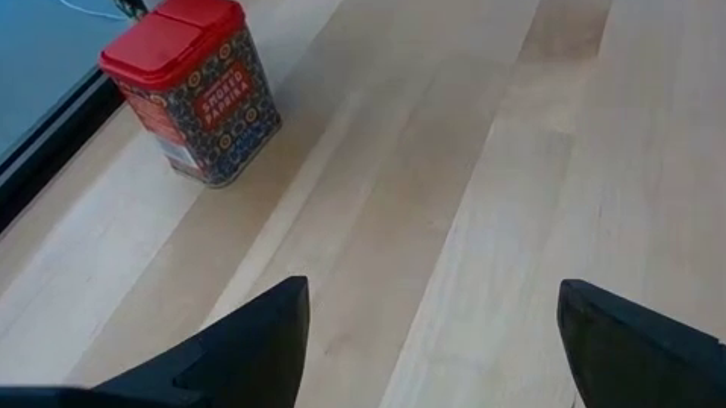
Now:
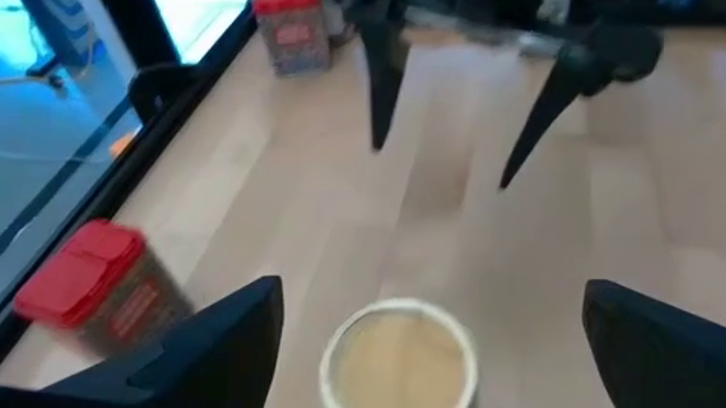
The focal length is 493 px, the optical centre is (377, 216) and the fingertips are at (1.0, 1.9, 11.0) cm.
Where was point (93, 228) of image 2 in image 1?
out of view
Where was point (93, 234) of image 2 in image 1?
[187, 0]
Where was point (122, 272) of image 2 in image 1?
[215, 42]
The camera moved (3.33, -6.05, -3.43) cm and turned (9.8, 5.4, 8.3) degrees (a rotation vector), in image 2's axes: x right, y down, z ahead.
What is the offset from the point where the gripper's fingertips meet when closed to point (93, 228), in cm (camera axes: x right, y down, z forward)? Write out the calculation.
Same point in image 1: out of view, so can't triangulate
Depth ≈ 28.9 cm
Right of the camera ≈ -16.8 cm
Down from the camera ≈ 0.7 cm
Offset = (right, down, depth) − fingertips = (-16.8, 0.7, 28.9) − (1.0, 1.9, 11.0) = (-17.8, -1.2, 17.9) cm
Between the fingers? no
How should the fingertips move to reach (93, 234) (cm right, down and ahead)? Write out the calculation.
Same point in image 1: (187, 0)
Lens distortion: small
Corrected for the turn = (187, 0) rotated by (-9.8, -5.4, -8.3) degrees = (120, 119)
Disparity in y = 119 − 234 = -115 px
Pixels from centre = 119 − 216 = -97 px
Depth = (focal length × move down − pixels from centre × move ahead) ÷ disparity = (493 × (-6.05) − (-97) × (-3.43)) ÷ (-115) = (-2982.65 − 332.71) ÷ (-115) = -3315.36 ÷ (-115) = 28.8 cm
Right of the camera ≈ -16.8 cm
Down from the camera ≈ 1.1 cm
Offset = (right, down, depth) − fingertips = (-16.8, 1.1, 28.8) − (1.0, 1.9, 11.0) = (-17.8, -0.8, 17.8) cm
Between the fingers? no
